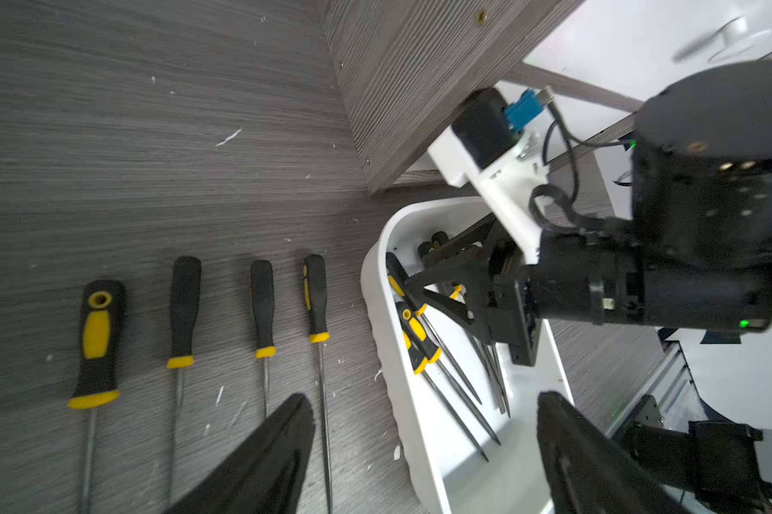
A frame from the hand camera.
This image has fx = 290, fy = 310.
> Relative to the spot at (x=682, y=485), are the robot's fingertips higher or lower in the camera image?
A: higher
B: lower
A
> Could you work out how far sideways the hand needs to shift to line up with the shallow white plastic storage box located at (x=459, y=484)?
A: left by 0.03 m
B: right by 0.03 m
B
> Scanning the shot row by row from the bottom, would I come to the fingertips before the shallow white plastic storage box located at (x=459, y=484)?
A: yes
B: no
B
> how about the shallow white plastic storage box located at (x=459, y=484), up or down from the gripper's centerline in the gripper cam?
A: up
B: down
B
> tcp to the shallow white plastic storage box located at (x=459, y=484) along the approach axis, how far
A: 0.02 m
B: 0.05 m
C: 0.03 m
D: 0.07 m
D
